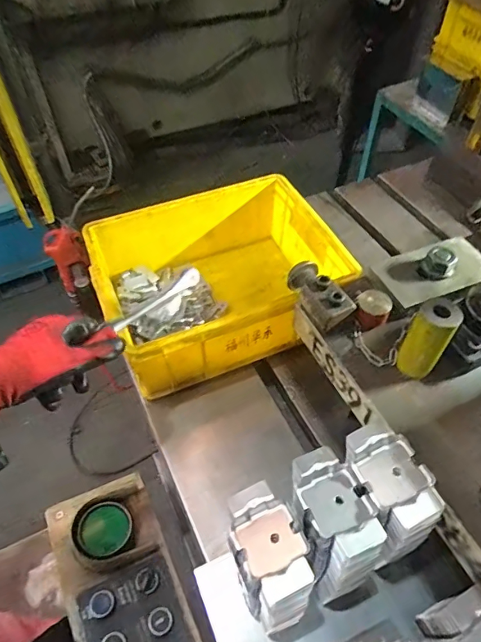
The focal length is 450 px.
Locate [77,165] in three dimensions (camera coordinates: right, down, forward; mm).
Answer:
(-932, -890, 2578)

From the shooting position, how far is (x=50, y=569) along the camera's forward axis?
4.237 ft

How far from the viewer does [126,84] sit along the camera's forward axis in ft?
7.59

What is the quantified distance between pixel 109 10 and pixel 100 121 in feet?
1.67

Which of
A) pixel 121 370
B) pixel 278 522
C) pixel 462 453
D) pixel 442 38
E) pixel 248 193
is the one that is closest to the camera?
pixel 278 522

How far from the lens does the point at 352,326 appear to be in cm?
54.8

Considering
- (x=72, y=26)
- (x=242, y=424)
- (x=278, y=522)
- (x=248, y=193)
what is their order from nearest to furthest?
(x=278, y=522)
(x=242, y=424)
(x=248, y=193)
(x=72, y=26)

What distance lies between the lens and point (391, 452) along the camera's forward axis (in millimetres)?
408

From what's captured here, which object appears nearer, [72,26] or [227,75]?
[72,26]

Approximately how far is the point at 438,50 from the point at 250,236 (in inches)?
39.53

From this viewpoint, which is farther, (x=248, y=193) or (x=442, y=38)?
(x=442, y=38)

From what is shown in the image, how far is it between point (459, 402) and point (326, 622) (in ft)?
0.89

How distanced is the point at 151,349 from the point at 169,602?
34.0 centimetres

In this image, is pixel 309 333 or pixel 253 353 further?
pixel 253 353

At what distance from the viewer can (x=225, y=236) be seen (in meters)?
0.80

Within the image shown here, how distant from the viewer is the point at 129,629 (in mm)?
570

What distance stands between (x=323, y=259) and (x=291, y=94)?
2195 mm

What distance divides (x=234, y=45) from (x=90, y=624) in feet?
8.41

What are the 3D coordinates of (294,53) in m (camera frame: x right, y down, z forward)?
(0.267, -1.334, 2.243)

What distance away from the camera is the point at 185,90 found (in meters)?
2.57

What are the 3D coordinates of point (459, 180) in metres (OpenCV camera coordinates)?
(0.430, -0.276, 0.882)

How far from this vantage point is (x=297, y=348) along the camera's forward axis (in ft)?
2.23

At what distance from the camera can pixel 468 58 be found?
4.305 feet
